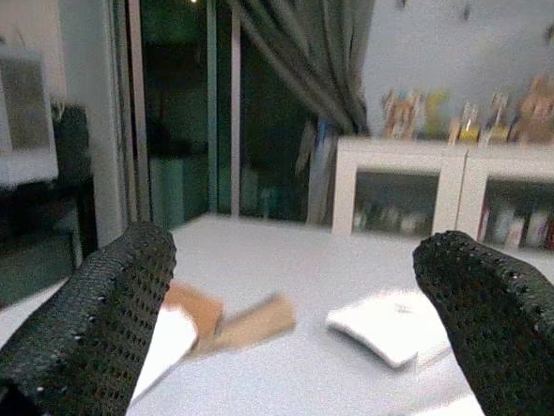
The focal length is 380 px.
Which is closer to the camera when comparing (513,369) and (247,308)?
(513,369)

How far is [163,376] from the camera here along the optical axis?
0.359 meters

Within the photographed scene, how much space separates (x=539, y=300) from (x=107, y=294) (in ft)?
0.249

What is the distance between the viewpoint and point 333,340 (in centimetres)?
42.3

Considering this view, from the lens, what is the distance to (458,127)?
1.276 m

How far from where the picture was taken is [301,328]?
448 mm

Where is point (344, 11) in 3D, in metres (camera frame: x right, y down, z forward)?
(0.232, -0.685, 1.312)

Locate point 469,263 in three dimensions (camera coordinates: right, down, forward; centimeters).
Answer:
(4.2, 1.2, 8.2)

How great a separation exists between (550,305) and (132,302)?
7.7 cm

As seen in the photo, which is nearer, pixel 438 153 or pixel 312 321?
pixel 312 321

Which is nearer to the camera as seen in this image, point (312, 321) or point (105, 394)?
point (105, 394)

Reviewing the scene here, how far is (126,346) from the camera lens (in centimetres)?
7.3

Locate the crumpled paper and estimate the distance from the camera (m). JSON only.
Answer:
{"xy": [387, 326], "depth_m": 0.401}

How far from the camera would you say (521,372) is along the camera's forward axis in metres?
0.066

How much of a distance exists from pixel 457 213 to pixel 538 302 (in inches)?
44.58

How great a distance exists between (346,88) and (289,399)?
1.233 m

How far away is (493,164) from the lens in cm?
103.7

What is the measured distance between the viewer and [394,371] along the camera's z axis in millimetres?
373
